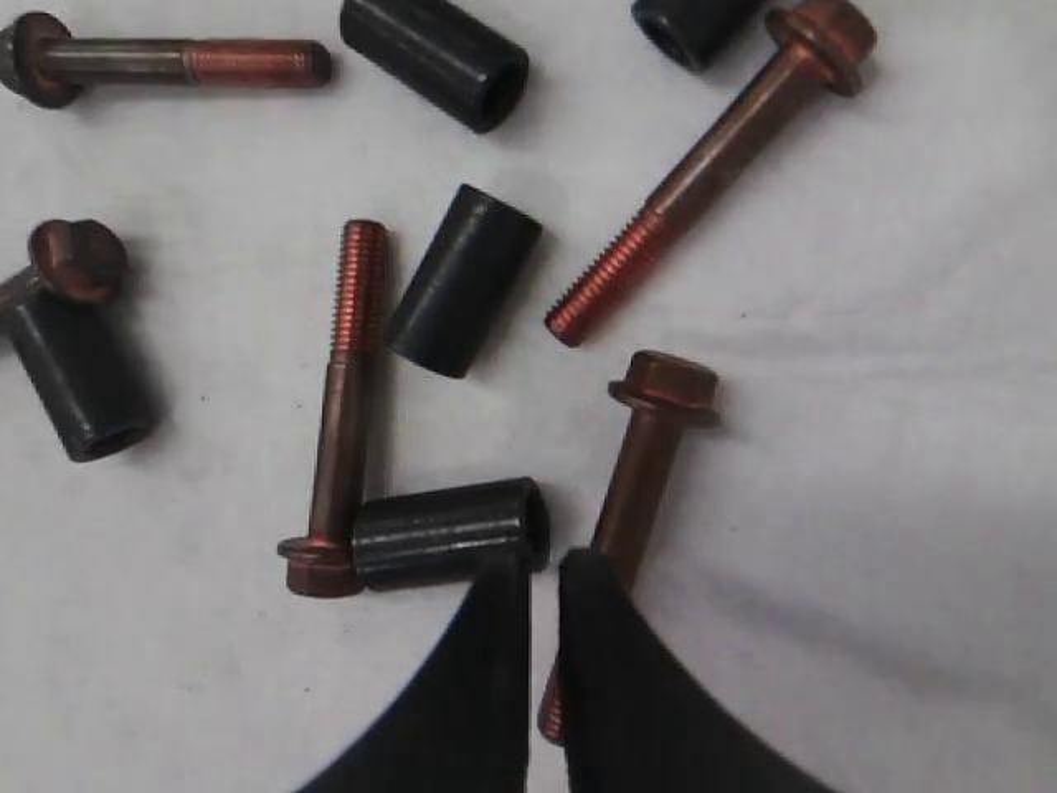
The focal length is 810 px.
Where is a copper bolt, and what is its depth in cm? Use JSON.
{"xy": [321, 570], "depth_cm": 15.7}
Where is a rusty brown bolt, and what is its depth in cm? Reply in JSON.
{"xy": [78, 260], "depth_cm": 17.4}
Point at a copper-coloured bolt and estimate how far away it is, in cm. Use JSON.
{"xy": [45, 65], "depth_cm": 17.9}
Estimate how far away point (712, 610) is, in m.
0.15
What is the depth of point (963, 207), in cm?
14.4
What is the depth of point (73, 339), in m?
0.18
